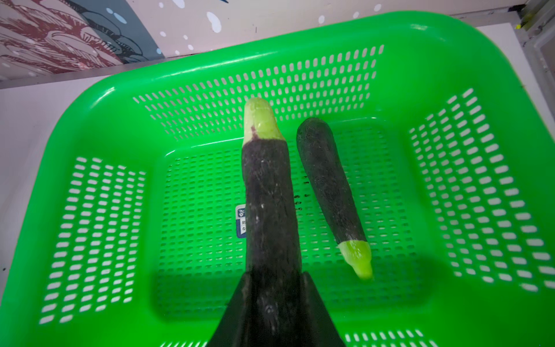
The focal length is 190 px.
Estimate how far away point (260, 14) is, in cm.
29.1
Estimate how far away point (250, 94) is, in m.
0.20
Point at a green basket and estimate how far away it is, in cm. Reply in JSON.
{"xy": [128, 269], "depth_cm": 20.8}
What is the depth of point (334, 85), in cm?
19.7
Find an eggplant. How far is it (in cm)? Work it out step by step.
Pixel: (316, 147)
Opposite edges: (319, 204), (352, 194)
Size in pixels = √((352 - 319)² + (204 - 194)²) = 34 px
Physical size ≈ 3.3 cm
Depth = focal length × physical size / size in pixels = 190 × 3.3 / 34 = 18.4 cm
